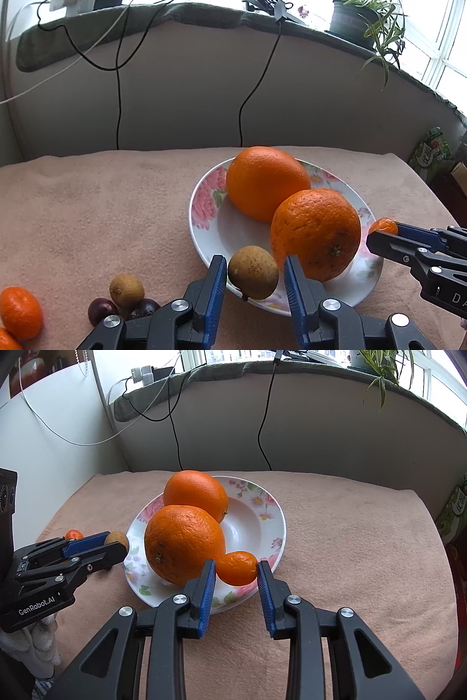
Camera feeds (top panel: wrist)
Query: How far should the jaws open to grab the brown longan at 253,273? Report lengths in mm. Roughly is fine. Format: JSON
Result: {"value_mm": 25}
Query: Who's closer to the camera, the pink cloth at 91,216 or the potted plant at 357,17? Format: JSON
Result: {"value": "pink cloth"}
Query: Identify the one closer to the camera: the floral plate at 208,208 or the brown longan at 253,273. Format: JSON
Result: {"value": "brown longan"}
